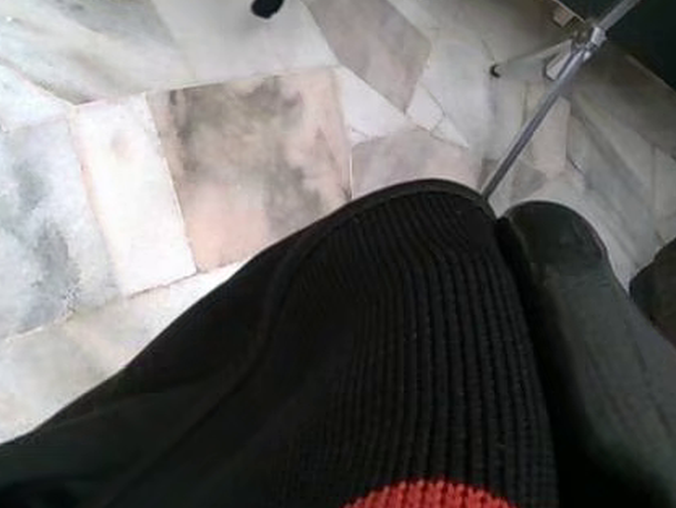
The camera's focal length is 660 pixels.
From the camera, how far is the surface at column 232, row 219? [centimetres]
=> 101.8 cm
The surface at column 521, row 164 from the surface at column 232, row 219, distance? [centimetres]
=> 67.9 cm
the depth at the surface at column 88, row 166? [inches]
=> 37.5 in
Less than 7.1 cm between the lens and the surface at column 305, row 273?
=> No
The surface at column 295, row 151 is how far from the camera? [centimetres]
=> 113.0 cm
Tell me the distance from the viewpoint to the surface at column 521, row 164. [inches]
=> 54.7 in
